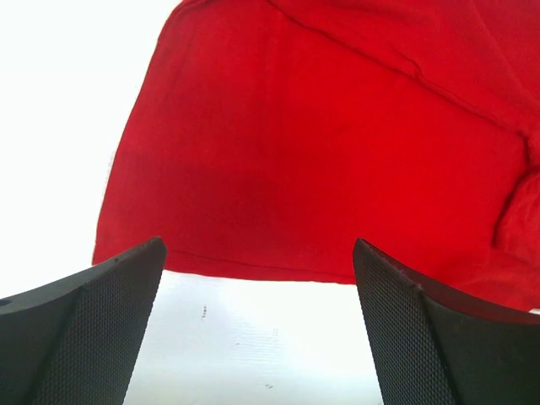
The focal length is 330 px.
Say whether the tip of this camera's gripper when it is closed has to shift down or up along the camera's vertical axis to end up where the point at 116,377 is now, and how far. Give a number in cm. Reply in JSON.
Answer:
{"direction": "down", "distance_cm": 3.7}

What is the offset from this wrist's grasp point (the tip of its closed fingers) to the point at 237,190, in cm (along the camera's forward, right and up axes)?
(12.2, -2.0, 2.9)

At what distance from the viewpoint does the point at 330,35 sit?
256 millimetres

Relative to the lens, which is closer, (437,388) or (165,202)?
(437,388)

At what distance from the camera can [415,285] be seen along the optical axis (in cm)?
9.1

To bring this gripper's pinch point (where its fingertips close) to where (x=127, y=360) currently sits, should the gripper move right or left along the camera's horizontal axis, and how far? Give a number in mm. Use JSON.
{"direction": "left", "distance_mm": 42}

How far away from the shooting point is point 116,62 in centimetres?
22.2

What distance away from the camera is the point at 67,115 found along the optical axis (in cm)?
22.2

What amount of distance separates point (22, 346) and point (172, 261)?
20.8cm

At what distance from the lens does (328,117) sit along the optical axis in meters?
0.278

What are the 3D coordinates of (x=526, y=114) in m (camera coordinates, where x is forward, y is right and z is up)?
(0.334, 0.261, 0.093)

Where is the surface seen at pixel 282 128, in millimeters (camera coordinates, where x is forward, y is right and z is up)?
(269, 10, 62)

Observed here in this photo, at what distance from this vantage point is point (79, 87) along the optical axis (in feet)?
0.719

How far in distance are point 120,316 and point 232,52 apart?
20.1cm

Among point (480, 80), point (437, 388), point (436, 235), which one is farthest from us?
point (436, 235)

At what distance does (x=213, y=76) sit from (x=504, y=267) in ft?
1.291

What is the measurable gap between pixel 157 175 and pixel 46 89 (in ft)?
0.288

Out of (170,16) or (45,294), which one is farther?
(170,16)

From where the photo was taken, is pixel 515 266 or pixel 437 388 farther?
pixel 515 266

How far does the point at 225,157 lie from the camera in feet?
0.856

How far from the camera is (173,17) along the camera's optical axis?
0.221m

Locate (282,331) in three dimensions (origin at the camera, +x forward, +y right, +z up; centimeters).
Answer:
(32.7, 1.2, -12.4)

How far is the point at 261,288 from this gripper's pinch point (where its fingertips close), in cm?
16.7

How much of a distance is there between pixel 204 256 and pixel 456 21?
0.958 ft

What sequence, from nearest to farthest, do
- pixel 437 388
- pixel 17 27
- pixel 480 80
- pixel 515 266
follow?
pixel 437 388, pixel 17 27, pixel 480 80, pixel 515 266

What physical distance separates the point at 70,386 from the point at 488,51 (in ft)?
1.246

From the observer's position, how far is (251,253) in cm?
29.1
